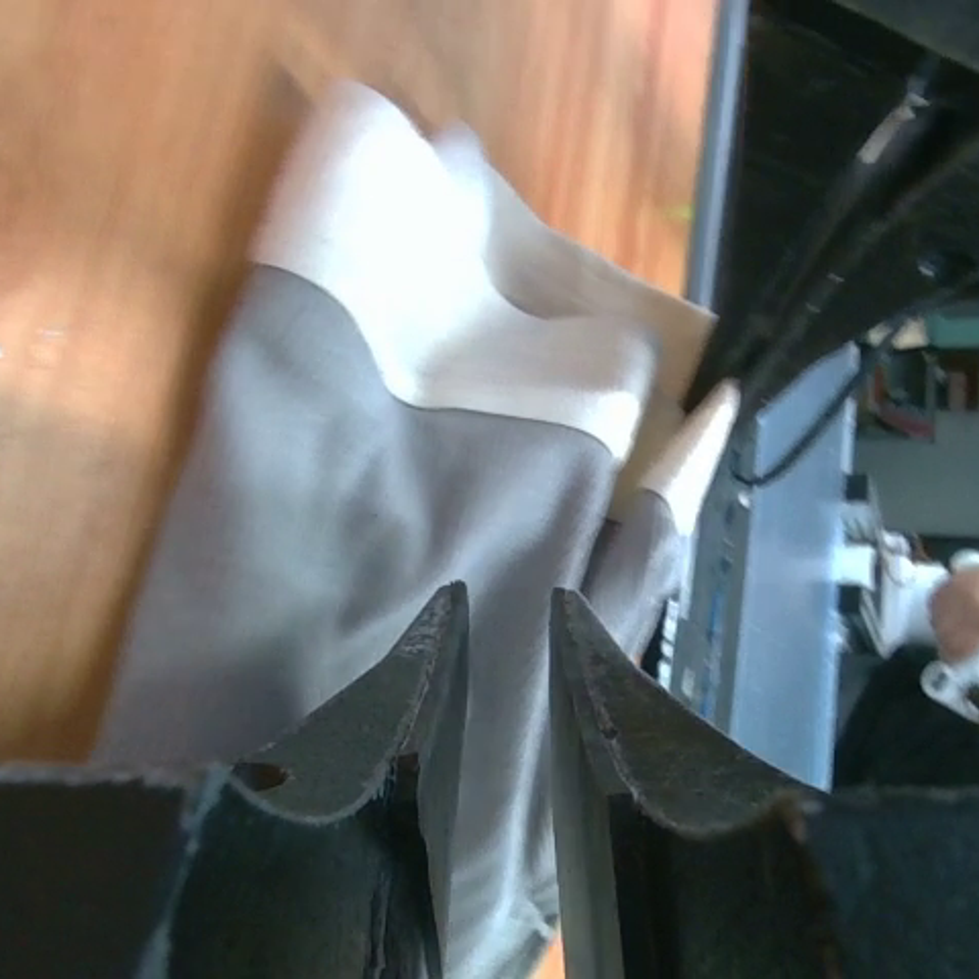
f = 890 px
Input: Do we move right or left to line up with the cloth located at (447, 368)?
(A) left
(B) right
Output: (A)
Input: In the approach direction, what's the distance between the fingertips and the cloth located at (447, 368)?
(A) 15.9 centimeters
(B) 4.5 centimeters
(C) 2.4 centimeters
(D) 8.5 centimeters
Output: (B)
